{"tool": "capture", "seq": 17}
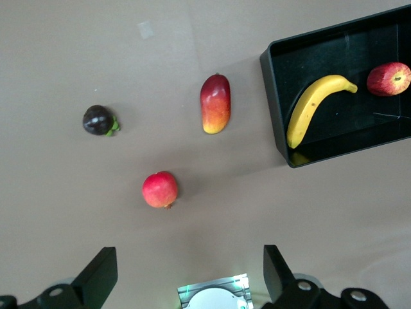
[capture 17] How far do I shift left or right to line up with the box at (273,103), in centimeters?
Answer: 14.2 cm right, approximately.
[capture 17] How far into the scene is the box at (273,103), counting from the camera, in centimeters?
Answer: Looks like 49.4 cm.
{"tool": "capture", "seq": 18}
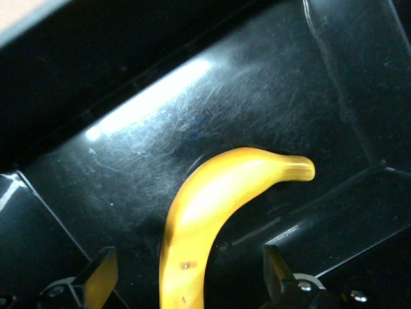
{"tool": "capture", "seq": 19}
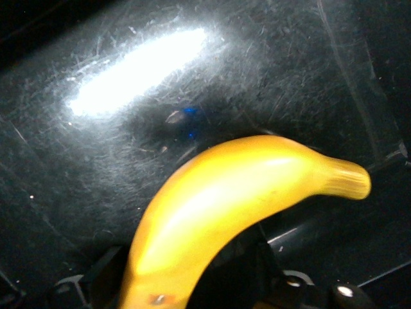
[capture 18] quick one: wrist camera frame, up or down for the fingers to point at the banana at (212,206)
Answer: Up in the wrist-cam view.
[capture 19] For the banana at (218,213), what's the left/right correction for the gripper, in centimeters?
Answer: Best guess: 1.5 cm right.
